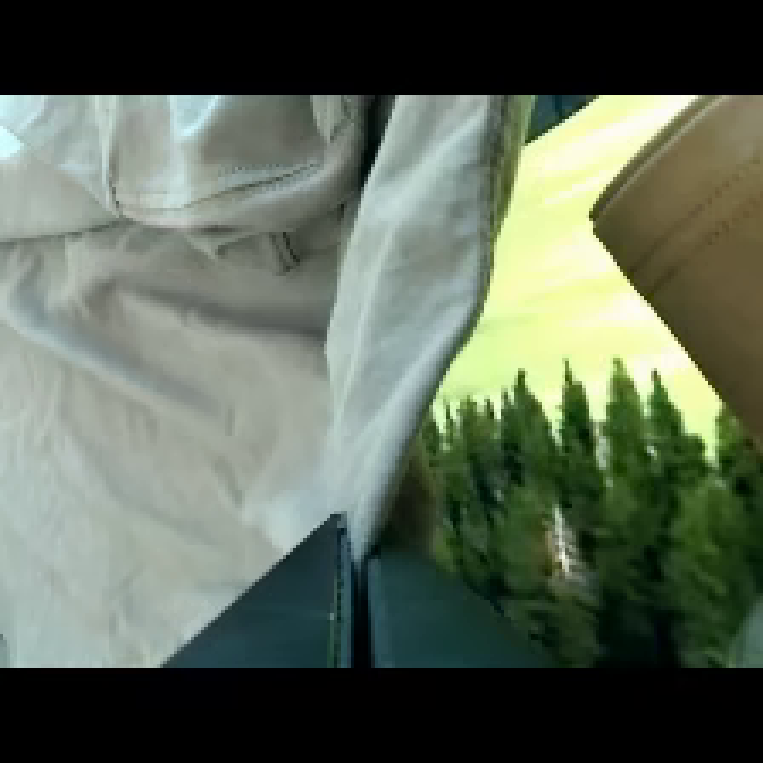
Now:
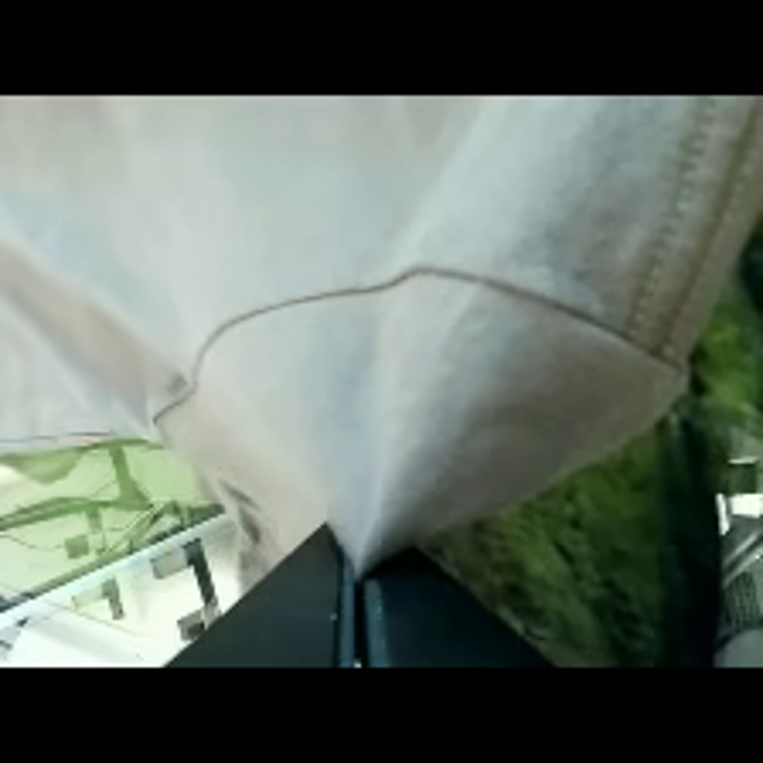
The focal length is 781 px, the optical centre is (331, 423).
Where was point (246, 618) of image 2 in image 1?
on the gripper
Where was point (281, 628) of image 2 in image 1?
on the gripper
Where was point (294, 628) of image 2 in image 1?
on the gripper
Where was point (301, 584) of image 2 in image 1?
on the gripper
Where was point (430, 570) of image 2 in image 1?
on the gripper
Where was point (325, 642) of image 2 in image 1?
on the gripper
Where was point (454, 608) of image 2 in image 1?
on the gripper
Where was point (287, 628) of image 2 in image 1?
on the gripper
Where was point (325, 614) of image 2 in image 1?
on the gripper
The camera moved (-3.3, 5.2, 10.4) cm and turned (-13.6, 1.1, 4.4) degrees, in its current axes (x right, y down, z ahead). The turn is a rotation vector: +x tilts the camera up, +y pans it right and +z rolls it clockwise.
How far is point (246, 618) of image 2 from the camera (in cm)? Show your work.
Same point in image 1: it moves with the camera, so can't triangulate
Depth by eye ≈ 11.2 cm
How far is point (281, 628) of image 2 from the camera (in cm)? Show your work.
Same point in image 1: it moves with the camera, so can't triangulate
Depth by eye ≈ 10.9 cm
